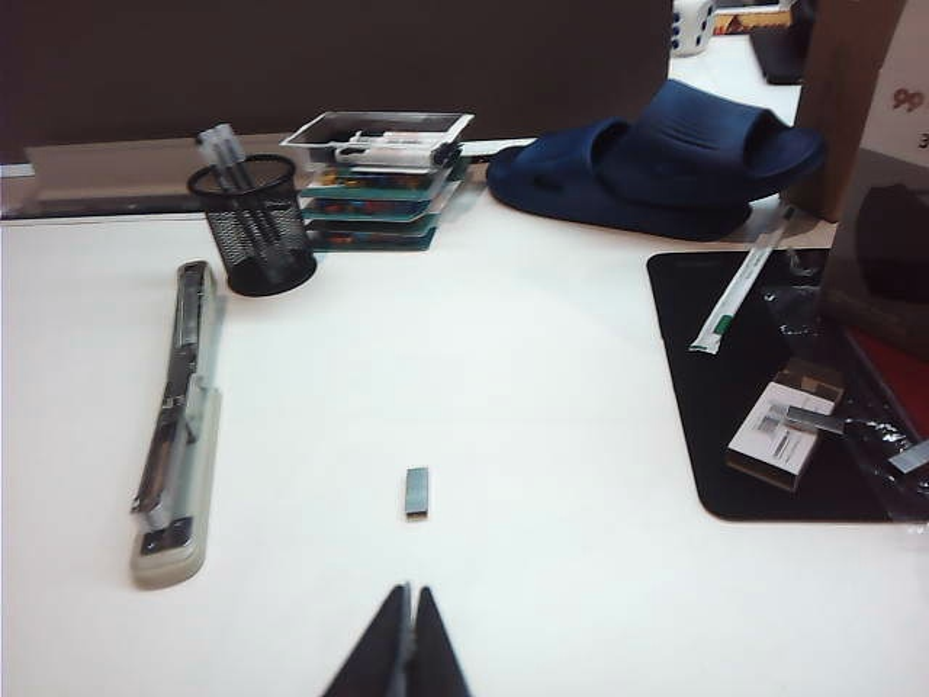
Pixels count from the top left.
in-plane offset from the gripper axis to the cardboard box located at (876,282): Right: 26.6 cm and down: 11.0 cm.
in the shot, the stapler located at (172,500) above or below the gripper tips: Above.
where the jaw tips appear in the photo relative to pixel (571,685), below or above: Above.
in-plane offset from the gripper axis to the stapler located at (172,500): Left: 16.7 cm and down: 19.1 cm.
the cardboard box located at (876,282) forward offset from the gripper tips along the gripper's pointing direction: 33.6 cm.
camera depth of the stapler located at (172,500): 37.9 cm.
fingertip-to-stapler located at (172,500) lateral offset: Left: 16.7 cm.
